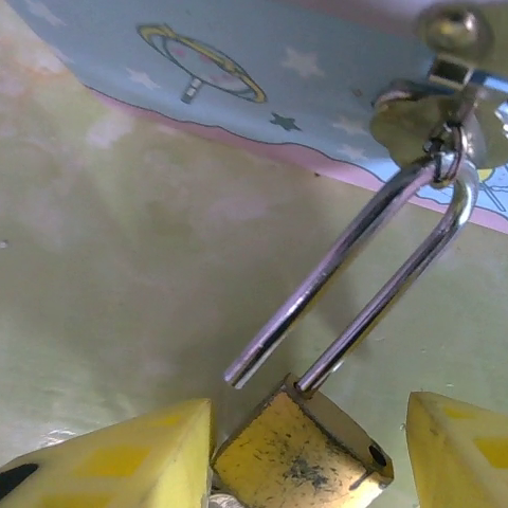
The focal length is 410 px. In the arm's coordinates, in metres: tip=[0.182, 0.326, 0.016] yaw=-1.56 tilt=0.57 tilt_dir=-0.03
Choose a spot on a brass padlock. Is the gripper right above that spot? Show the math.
Brass padlock: at (296, 451)
Spot straight below the gripper: (312, 416)
Error right in the picture ≈ -0.003 m
Error up in the picture ≈ -0.005 m
Picture right, in the arm's axes = (cos(yaw), sin(yaw)) = (cos(-1.56), sin(-1.56)) = (0.011, -1.000)
Picture up, in the arm's axes = (-sin(yaw), cos(yaw)) = (1.000, 0.011)
Move = error right × picture right + error up × picture up = -0.003 × (0.011, -1.000) + (-0.005) × (1.000, 0.011) = (-0.005, 0.003) m
Target = tip + move = (0.182, 0.326) + (-0.005, 0.003) = (0.177, 0.329) m
Length of the move = √((-0.005)² + 0.003²) = 0.006 m
Lined up (within 0.02 m)? 0.006 < 0.02, so yes
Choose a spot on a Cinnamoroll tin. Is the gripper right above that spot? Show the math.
Cinnamoroll tin: at (280, 64)
Spot straight below the gripper: (312, 416)
Error right in the picture ≈ -0.004 m
Error up in the picture ≈ 0.060 m
Picture right, in the arm's axes = (cos(yaw), sin(yaw)) = (cos(-1.56), sin(-1.56)) = (0.011, -1.000)
Picture up, in the arm's axes = (-sin(yaw), cos(yaw)) = (1.000, 0.011)
Move = error right × picture right + error up × picture up = -0.004 × (0.011, -1.000) + 0.060 × (1.000, 0.011) = (0.060, 0.005) m
Target = tip + move = (0.182, 0.326) + (0.060, 0.005) = (0.242, 0.331) m
Length of the move = √(0.060² + 0.005²) = 0.060 m
Lined up (within 0.02 m)? 0.060 ≥ 0.02, so no
